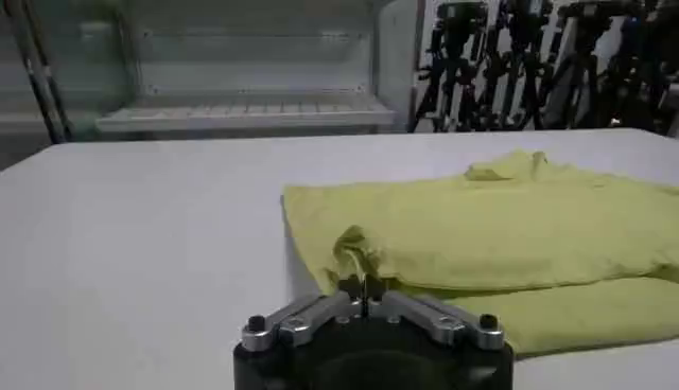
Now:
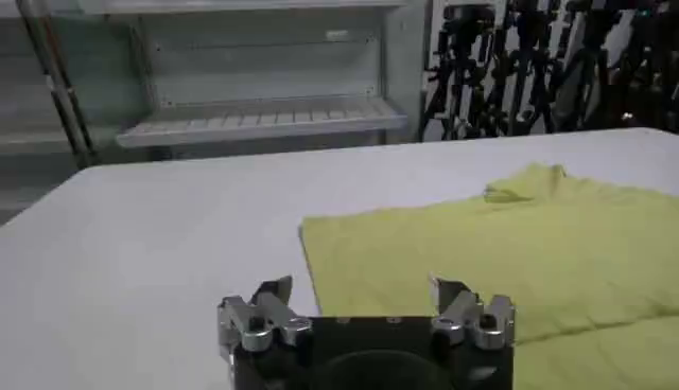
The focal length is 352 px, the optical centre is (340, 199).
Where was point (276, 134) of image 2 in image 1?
[263, 124]
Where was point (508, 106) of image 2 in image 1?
[499, 107]
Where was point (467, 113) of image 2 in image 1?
[457, 112]
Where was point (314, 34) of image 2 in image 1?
[306, 27]
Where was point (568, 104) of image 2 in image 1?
[557, 110]
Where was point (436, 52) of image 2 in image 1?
[429, 50]
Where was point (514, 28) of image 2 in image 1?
[506, 29]
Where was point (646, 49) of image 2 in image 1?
[634, 58]
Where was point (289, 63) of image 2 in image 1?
[280, 55]
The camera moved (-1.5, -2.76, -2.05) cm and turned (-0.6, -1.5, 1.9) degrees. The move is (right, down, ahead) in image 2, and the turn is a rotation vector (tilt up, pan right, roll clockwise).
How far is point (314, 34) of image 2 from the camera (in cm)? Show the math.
Same point in image 1: (306, 27)
Lens distortion: small
Without the rotation = (306, 27) rotated by (0.6, 1.5, -1.9) degrees = (309, 24)
Shift in y = 24 - 34 = -10 px
Pixels from centre = 24 - 199 = -175 px
Depth = (focal length · move down - pixels from centre · move ahead) / shift = (352 · (-2.76) - (-175) · (-2.05)) / (-10) = (-971.52 - 358.75) / (-10) = -1330.27 / (-10) = 133.0 cm
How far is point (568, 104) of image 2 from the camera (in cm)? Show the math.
Same point in image 1: (557, 110)
Lens distortion: small
Without the rotation = (557, 110) rotated by (0.6, 1.5, -1.9) degrees = (567, 97)
Shift in y = 97 - 104 = -7 px, too small to triangulate
Estimated depth ≈ 146.2 cm
